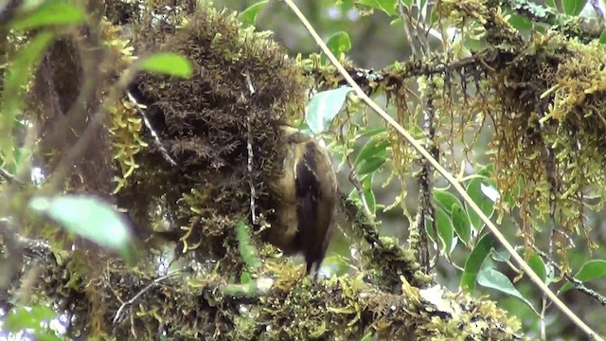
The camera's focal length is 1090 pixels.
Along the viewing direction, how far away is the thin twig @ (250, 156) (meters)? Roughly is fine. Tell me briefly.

About 0.87 metres.

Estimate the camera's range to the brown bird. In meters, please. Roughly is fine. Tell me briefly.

Depth: 0.89 metres.

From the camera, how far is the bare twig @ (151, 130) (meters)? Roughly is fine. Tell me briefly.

Around 0.86 metres.

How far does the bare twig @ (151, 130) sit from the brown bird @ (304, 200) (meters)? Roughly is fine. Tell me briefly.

Looks like 0.14 metres.

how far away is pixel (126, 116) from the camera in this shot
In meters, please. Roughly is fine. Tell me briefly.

Roughly 0.85 metres from the viewpoint.

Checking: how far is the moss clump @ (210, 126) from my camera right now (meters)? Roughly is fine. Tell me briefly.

Depth: 0.88 metres.

